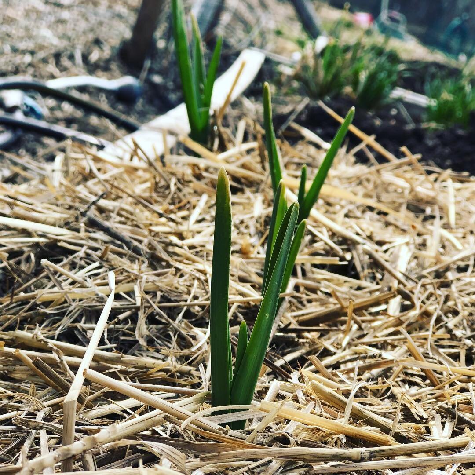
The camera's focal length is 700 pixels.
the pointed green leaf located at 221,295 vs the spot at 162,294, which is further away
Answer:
spot at 162,294
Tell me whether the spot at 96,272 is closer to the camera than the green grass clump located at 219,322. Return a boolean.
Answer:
false
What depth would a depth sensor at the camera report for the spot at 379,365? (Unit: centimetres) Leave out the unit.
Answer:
42.1
